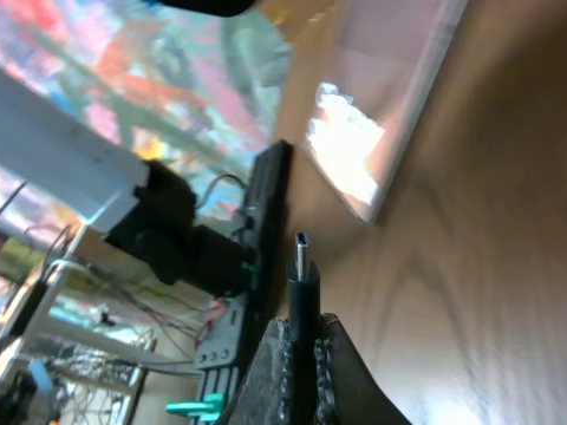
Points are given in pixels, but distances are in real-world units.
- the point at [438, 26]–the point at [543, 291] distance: 0.179 m
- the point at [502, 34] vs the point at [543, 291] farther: the point at [502, 34]
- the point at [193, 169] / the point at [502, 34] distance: 1.014 m
